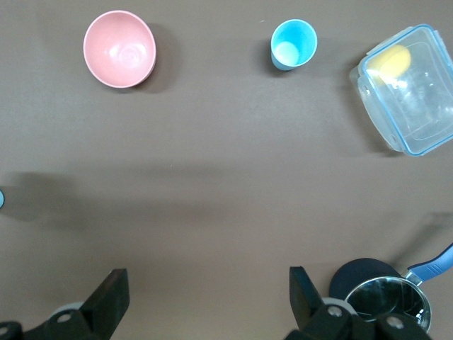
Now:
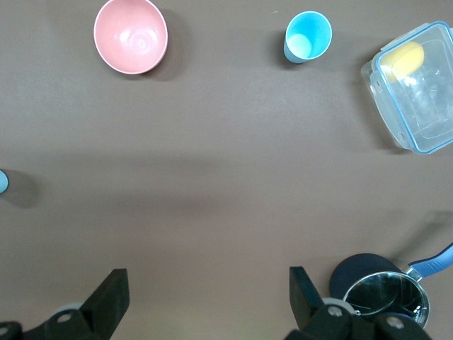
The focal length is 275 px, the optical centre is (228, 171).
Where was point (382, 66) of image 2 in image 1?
[369, 70]
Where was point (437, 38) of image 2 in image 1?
[422, 41]
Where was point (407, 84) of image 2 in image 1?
[395, 87]
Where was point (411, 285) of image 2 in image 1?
[412, 289]
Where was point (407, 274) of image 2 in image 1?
[406, 278]
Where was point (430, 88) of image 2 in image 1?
[418, 90]
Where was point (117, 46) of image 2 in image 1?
[107, 61]
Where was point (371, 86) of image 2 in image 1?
[360, 90]
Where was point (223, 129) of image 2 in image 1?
[215, 138]
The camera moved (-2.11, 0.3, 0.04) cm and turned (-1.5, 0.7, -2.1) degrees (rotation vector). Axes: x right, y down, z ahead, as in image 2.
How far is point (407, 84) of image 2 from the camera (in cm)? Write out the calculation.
Match in image 1: (395, 87)
Lens distortion: small
Corrected for the turn = (395, 87) rotated by (1.5, -0.7, 2.1) degrees = (395, 86)
Shift in x = 395 − 407 = -12 px
Pixels from centre = 395 − 228 = 167 px
Depth = (focal length × move right − pixels from centre × move ahead) ÷ shift = (275 × (-2.11) − 167 × 0.04) ÷ (-12) = (-580.25 − 6.68) ÷ (-12) = -586.93 ÷ (-12) = 48.9 cm
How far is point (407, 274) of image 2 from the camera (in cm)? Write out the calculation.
Match in image 1: (406, 278)
Lens distortion: small
Corrected for the turn = (406, 278) rotated by (1.5, -0.7, 2.1) degrees = (396, 275)
Shift in x = 396 − 407 = -11 px
Pixels from centre = 396 − 228 = 168 px
Depth = (focal length × move right − pixels from centre × move ahead) ÷ shift = (275 × (-2.11) − 168 × 0.04) ÷ (-11) = (-580.25 − 6.72) ÷ (-11) = -586.97 ÷ (-11) = 53.4 cm
